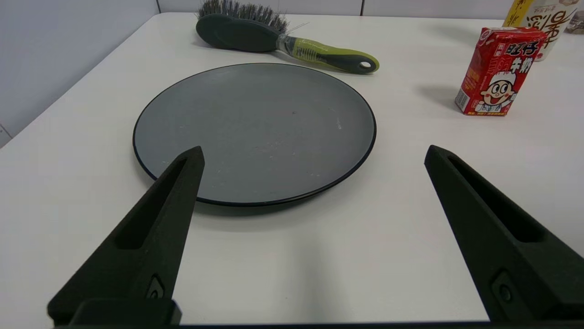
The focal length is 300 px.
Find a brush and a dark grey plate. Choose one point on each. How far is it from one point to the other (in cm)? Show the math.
Brush: pixel (283, 41), depth ≈ 41.5 cm
Dark grey plate: pixel (255, 128), depth ≈ 29.2 cm
Difference in the image plane ≈ 14.1 cm
Depth difference = 41.5 - 29.2 = 12.3 cm
Straight-line distance = √(difference in the image plane² + depth difference²) = √(14.1² + 12.3²) = 18.7 cm
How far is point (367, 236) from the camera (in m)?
0.209
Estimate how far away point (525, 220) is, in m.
0.080
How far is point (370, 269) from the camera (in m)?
0.190
